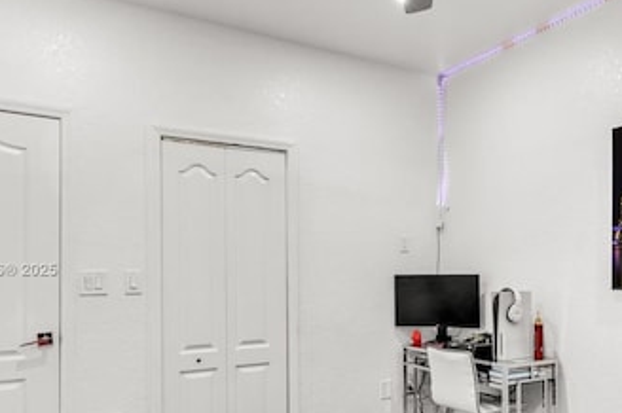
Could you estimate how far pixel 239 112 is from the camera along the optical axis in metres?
4.07

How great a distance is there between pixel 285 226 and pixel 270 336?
2.39 ft

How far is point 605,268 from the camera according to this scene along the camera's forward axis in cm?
319

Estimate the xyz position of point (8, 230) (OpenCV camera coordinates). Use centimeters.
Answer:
(-151, 14, 344)

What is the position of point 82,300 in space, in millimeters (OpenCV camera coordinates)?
(-1212, 527, 3546)

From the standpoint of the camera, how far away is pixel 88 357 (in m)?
3.53

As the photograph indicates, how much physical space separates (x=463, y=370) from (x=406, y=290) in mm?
906

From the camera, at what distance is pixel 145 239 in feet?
12.2

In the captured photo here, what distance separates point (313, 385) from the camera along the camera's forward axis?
4063 millimetres

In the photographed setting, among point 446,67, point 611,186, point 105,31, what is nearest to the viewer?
point 611,186

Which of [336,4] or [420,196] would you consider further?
[420,196]

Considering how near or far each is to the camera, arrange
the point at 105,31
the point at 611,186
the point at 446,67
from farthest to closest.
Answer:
the point at 446,67, the point at 105,31, the point at 611,186

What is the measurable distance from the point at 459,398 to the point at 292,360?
113cm

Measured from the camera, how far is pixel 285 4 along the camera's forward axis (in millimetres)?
3712

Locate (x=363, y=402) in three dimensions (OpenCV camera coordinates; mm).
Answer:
(370, 1394, 4199)

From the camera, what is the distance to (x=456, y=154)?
4.55 metres

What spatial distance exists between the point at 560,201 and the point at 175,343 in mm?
2476

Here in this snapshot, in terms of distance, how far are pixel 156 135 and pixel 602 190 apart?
8.50 feet

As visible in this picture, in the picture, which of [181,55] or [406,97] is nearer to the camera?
[181,55]

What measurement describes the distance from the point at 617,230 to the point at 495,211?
1063 mm

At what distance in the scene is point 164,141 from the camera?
3858 millimetres

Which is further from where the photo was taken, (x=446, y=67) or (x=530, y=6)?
(x=446, y=67)

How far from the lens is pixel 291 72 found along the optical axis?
4237 millimetres
